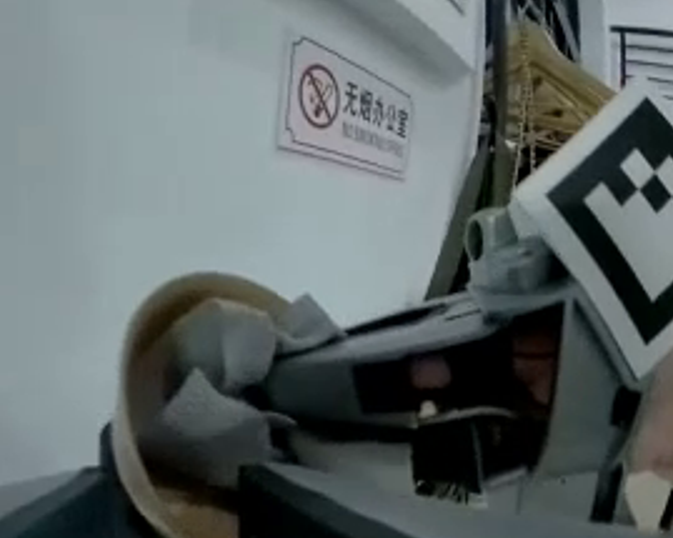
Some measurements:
Estimate how far from the lens the spot at pixel column 246, row 158 is.
A. 49.3 centimetres
B. 73.3 centimetres
C. 33.2 centimetres
D. 108.8 centimetres
-> C
How far into the scene is the spot at pixel column 88, row 56, counting from the camera?
A. 9.7 centimetres
B. 20.2 centimetres
-> B
Tell me the distance from the viewpoint to the spot at pixel column 344, row 56.
A. 81.7 centimetres
B. 41.5 centimetres
-> B
distance from camera to the spot at pixel column 158, row 263?
A. 3.4 centimetres
B. 28.0 centimetres
C. 6.9 centimetres
D. 13.9 centimetres
-> B
I'm trying to tell which is farther from the camera, the spot at pixel column 266, row 211 or the spot at pixel column 281, row 414.
A. the spot at pixel column 266, row 211
B. the spot at pixel column 281, row 414
-> A
At what distance from the camera does the spot at pixel column 98, row 389 appear?
A. 25.3 centimetres
B. 14.0 centimetres
-> A
Distance of the spot at pixel column 246, row 158 relative to the spot at pixel column 88, row 56?
A. 16.1 centimetres
B. 7.4 centimetres
C. 35.1 centimetres
D. 76.6 centimetres
-> A
